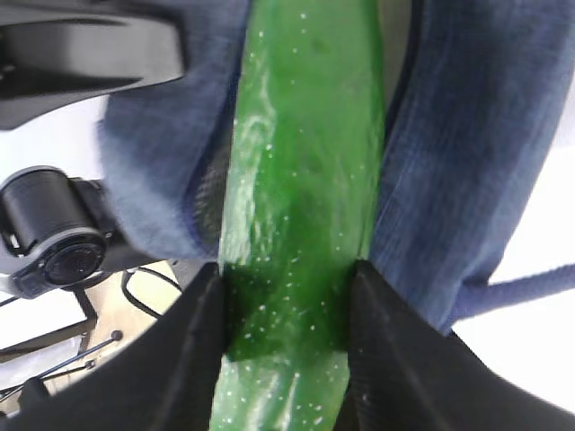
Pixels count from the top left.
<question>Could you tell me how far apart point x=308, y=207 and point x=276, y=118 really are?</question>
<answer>23 mm</answer>
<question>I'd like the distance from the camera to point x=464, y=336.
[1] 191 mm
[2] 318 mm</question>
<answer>[2]</answer>
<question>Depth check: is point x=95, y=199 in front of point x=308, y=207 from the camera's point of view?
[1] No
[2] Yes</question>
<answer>[1]</answer>
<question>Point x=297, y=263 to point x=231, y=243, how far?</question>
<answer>19 mm</answer>
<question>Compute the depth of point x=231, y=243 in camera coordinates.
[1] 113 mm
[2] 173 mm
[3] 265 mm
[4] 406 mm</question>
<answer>[1]</answer>
